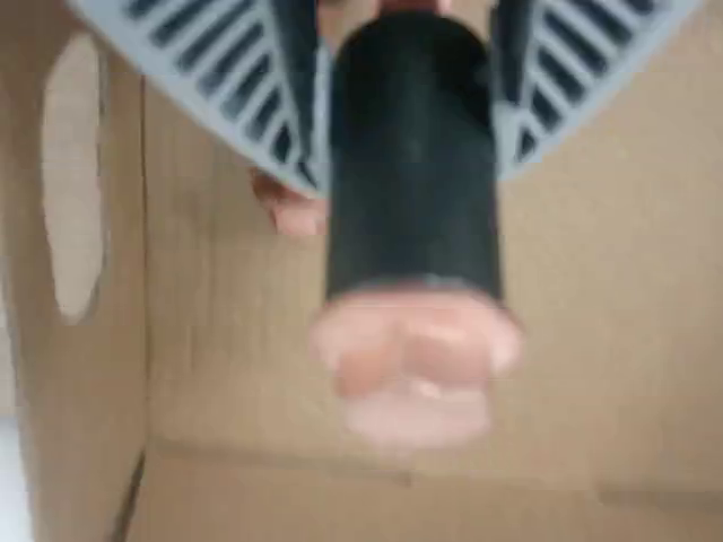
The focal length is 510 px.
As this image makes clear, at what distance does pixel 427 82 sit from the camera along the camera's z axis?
0.358 feet

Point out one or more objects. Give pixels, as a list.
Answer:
- box floor [633,374]
- black sleeve [412,169]
